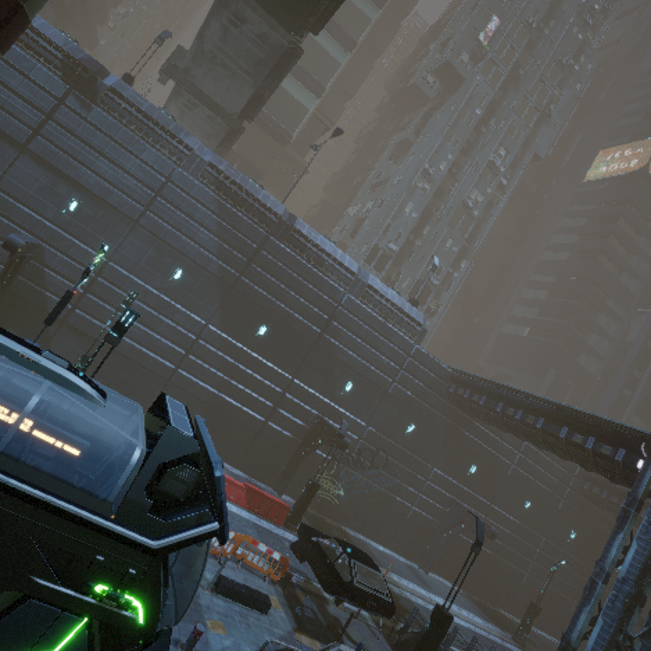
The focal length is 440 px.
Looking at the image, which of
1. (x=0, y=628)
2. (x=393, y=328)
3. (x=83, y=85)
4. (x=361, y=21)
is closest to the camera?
(x=0, y=628)

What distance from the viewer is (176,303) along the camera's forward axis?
2349cm

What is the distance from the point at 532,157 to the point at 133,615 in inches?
2267

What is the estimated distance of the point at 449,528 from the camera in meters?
31.3

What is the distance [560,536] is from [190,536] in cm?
3805

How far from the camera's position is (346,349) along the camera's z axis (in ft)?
90.2

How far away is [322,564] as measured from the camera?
1590 centimetres

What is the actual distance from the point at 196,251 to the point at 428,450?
19.9m

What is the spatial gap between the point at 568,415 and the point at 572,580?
73.5 ft

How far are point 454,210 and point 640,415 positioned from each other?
117ft

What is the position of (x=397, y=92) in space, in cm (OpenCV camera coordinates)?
(911, -2979, 5427)

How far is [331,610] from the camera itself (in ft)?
57.0

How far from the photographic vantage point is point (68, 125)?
19828mm

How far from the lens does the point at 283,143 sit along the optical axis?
4219 cm

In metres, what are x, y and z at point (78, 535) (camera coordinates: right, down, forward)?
(-3.52, 2.93, 6.42)

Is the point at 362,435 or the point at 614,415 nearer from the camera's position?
the point at 362,435

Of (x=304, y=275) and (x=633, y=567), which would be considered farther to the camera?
(x=304, y=275)

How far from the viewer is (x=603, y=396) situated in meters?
57.5

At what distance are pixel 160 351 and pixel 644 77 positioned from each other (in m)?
82.4

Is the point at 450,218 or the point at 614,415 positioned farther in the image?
the point at 614,415

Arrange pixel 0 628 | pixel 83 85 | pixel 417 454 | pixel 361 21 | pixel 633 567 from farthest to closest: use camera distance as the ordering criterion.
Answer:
pixel 361 21
pixel 417 454
pixel 83 85
pixel 633 567
pixel 0 628

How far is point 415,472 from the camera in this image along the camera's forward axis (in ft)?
101

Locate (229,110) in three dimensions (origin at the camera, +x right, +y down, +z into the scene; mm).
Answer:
(-5921, -13313, 25775)
